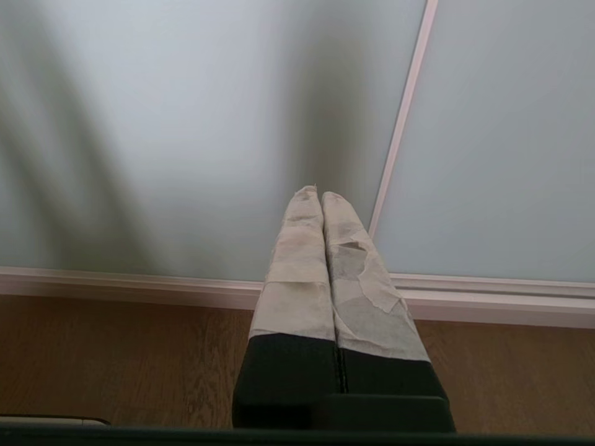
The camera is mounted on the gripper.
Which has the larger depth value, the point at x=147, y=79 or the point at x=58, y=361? The point at x=58, y=361
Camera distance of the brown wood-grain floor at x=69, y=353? Approximately 31.2 inches
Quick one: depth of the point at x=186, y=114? Approximately 21.5 inches
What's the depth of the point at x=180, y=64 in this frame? Approximately 19.5 inches
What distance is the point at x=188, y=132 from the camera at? Approximately 22.4 inches
